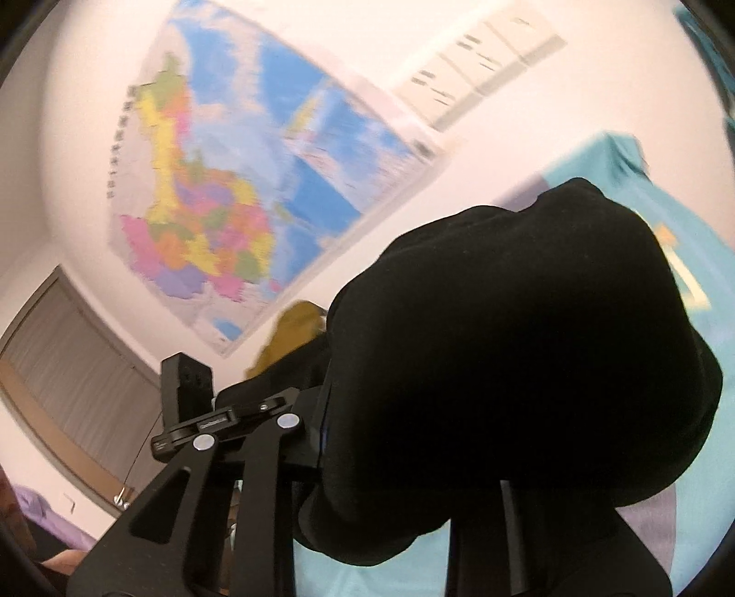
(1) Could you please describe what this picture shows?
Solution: A tilted indoor view shows a black gripper in front of a bunched-up black item, with light blue fabric behind it and a colourful map and white electrical panels on a pale wall.
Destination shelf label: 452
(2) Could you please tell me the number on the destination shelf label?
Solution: The destination shelf label is 452.
(3) Compute the depth of the point at 291,322 in camera coordinates.
Solution: About 0.564m.
(4) Tell me the distance between the camera and the wall map at pixel 239,184.
Solution: About 0.458m.
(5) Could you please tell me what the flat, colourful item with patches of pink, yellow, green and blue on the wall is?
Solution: A map
(6) Estimate depth: the point at 331,239.
Solution: About 0.501m.
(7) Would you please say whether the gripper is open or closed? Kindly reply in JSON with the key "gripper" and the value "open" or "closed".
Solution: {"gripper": "open"}
(8) dist the point at 428,138 to the wall map at pixel 239,184?
Solution: About 0.339m.
